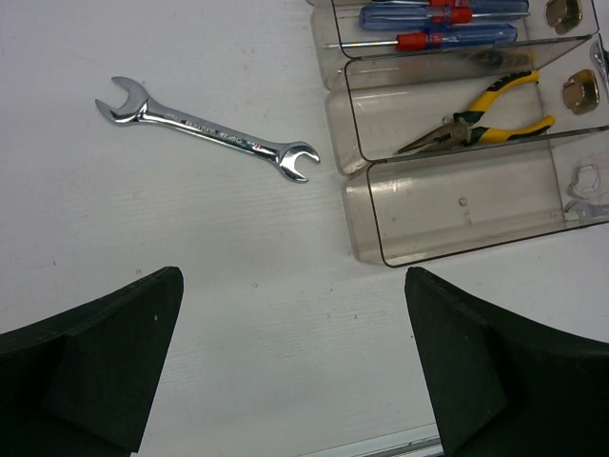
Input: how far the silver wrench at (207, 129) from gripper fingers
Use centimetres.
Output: Approximately 20.1 cm.
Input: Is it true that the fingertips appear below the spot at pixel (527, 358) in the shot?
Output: No.
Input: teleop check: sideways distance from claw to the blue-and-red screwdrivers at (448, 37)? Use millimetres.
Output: Right 133 mm.
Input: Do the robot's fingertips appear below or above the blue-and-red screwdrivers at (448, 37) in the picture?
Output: Below.
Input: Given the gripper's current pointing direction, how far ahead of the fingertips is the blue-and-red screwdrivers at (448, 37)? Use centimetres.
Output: Approximately 26.4 cm.
